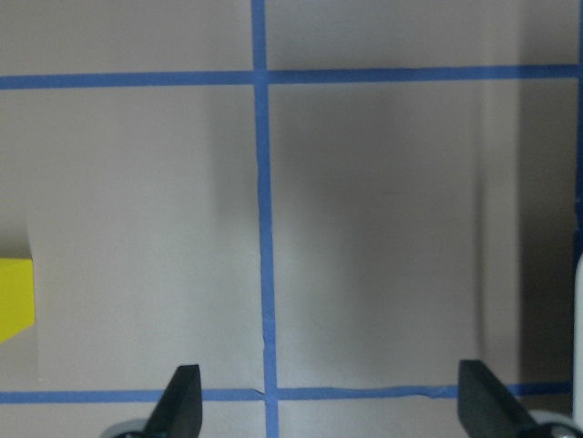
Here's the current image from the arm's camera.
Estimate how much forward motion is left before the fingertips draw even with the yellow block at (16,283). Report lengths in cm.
Along the tool axis, the yellow block at (16,283) sits beyond the tool tip by 14.8 cm.
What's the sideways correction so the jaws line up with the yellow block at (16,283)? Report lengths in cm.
Measured left/right from the fingertips, the yellow block at (16,283) sits 21.8 cm to the left.
